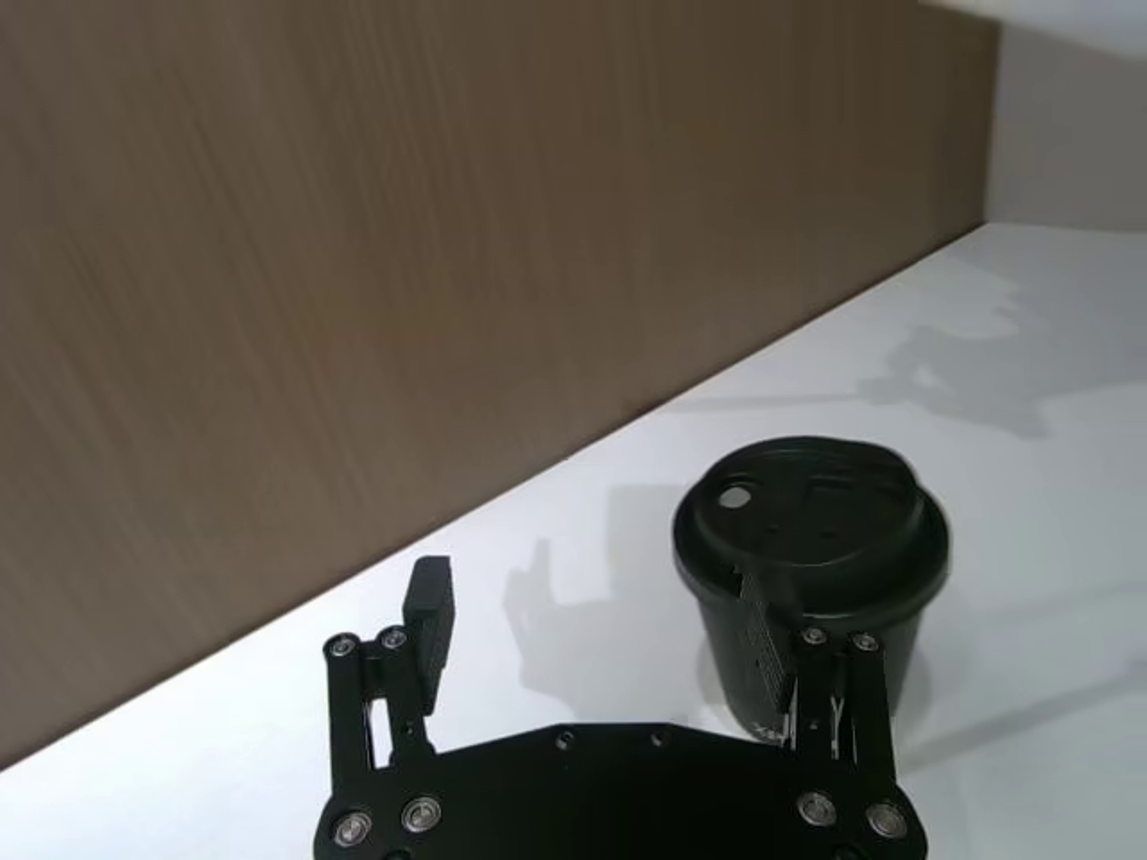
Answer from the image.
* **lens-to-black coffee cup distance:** 8.6 inches
